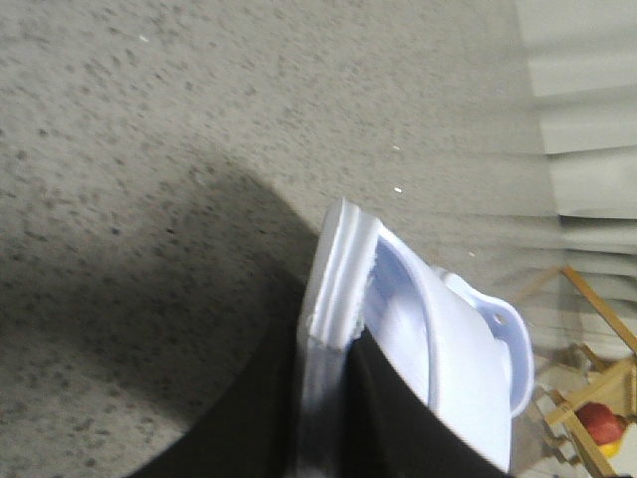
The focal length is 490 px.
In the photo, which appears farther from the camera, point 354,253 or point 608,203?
point 608,203

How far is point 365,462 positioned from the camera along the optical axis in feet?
0.26

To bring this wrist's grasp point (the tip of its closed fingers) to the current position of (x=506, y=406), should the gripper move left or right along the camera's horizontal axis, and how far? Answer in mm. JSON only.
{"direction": "right", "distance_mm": 59}

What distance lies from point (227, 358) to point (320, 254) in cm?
10.5

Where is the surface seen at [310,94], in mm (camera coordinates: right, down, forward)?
(-4, -59, 233)

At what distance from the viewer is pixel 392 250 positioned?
0.16 metres

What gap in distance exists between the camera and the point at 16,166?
5.00 inches

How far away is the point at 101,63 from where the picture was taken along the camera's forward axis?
0.14m

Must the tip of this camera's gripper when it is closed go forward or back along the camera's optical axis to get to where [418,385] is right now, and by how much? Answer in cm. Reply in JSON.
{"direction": "forward", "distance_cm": 4.9}

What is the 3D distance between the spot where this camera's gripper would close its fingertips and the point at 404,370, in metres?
0.06

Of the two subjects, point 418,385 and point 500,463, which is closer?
point 500,463

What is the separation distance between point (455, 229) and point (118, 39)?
0.33 metres

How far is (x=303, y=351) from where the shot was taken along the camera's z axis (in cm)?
9.7

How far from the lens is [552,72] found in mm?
627

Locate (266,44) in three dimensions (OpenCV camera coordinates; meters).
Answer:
(-0.022, -0.073, 0.206)

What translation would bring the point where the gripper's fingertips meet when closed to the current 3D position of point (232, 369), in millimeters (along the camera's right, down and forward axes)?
(-34, 28, 81)

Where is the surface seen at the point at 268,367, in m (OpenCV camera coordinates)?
(-0.009, 0.027, 0.089)

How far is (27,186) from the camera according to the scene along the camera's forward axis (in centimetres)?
13.0

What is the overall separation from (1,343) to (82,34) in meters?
0.09

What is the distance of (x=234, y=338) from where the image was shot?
19.7 cm

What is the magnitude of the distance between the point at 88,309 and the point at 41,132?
0.169 feet

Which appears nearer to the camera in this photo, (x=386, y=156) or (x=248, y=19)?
(x=248, y=19)

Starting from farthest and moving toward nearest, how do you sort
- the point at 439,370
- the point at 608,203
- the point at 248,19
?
the point at 608,203 > the point at 248,19 > the point at 439,370

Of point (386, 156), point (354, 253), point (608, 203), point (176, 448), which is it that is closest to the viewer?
point (176, 448)

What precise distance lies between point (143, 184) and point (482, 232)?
1.309 ft

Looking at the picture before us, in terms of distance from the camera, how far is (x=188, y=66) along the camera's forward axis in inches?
6.77

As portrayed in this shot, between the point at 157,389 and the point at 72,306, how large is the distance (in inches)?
1.78
